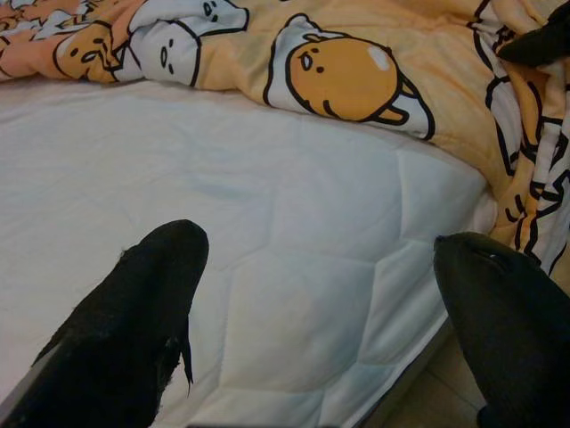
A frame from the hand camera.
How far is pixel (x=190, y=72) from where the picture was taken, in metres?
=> approximately 0.42 m
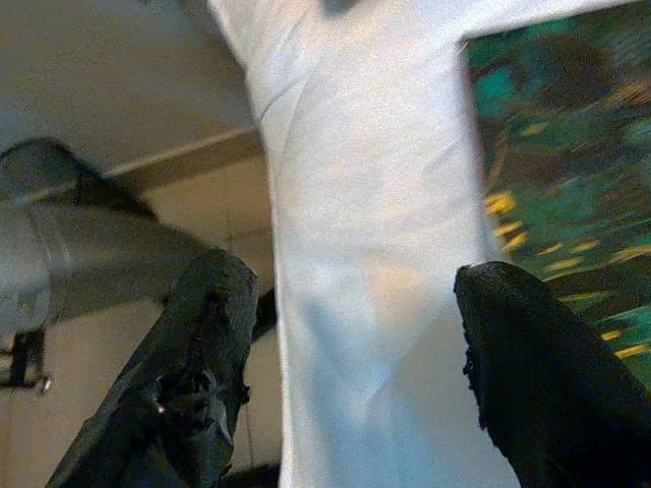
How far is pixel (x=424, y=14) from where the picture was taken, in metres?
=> approximately 0.17 m
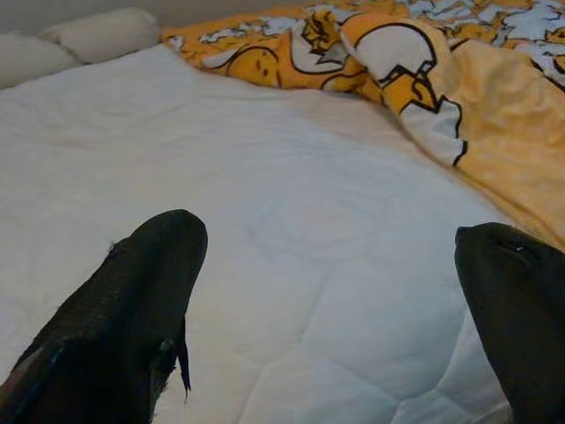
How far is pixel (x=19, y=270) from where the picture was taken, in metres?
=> approximately 0.43 m
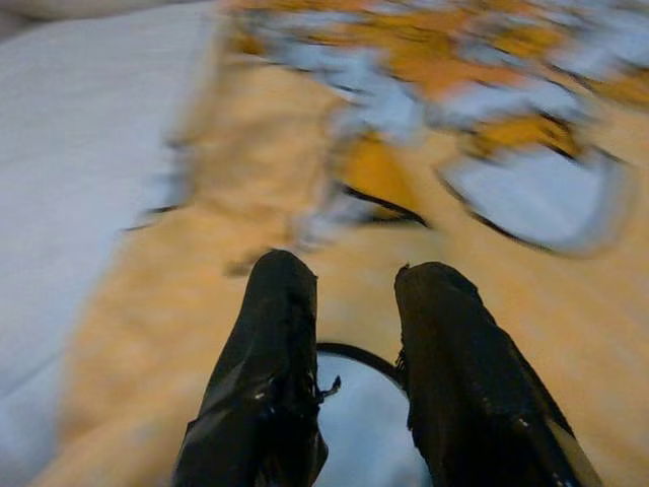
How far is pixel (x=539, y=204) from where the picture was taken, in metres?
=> approximately 0.29 m
